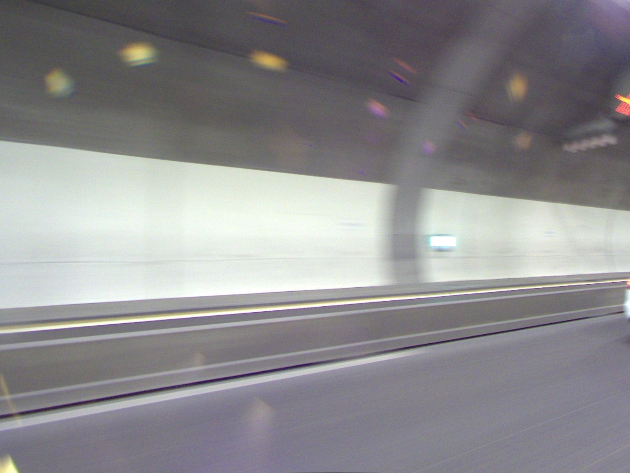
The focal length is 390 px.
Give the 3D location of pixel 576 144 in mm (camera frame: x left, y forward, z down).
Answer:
(-8917, 12740, -2998)

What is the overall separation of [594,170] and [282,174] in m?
13.9

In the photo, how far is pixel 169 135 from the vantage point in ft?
28.1

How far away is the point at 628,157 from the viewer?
16112 millimetres

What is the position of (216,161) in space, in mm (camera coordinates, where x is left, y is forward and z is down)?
(2270, 9188, -1679)

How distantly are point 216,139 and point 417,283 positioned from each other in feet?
22.8

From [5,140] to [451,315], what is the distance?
837cm

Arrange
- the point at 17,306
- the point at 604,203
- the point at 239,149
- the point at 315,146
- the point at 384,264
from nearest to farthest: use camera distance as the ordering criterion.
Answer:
the point at 17,306
the point at 239,149
the point at 315,146
the point at 384,264
the point at 604,203

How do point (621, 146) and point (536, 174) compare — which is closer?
point (536, 174)

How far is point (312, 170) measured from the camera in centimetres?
1029

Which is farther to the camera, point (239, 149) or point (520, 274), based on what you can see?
point (520, 274)

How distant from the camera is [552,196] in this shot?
50.7 feet

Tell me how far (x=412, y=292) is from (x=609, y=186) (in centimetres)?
1326

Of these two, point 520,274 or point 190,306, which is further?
point 520,274

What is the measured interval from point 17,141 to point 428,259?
10768 millimetres

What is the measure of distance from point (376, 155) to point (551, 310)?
5953 mm

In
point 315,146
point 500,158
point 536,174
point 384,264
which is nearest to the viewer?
point 315,146

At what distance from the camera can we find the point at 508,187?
1401 cm

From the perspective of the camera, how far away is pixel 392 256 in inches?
472

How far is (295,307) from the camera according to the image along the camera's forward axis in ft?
26.2

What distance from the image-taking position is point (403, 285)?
11328 mm

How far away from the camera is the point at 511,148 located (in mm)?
12950

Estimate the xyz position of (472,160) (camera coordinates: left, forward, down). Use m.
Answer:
(-5.23, 12.57, -2.43)
